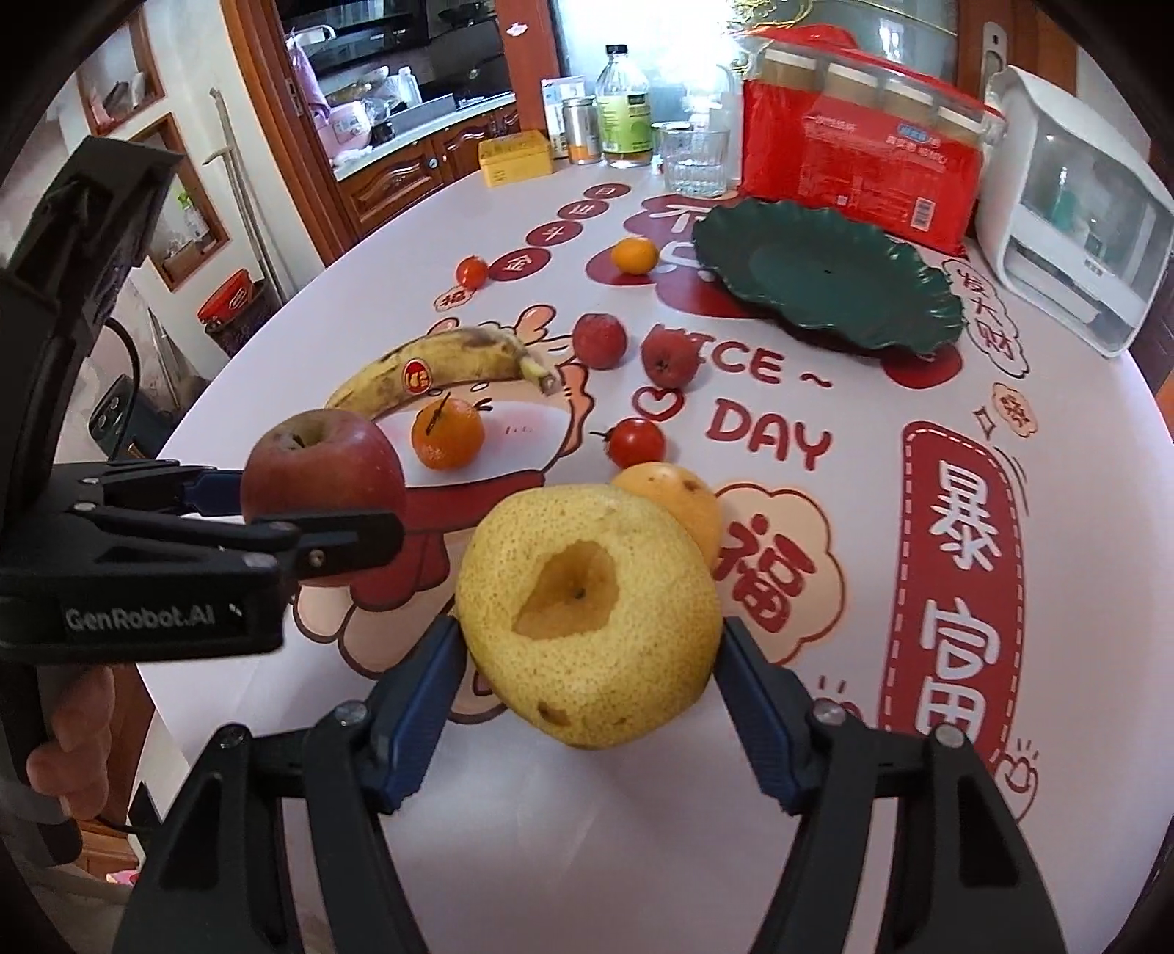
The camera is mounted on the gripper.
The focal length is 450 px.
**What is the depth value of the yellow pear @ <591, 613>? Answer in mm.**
approx. 93 millimetres

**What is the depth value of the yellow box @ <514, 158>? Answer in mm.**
approx. 480 millimetres

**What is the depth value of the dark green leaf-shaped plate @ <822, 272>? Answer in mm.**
approx. 300 millimetres

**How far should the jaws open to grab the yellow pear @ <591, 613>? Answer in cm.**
approx. 5.9 centimetres

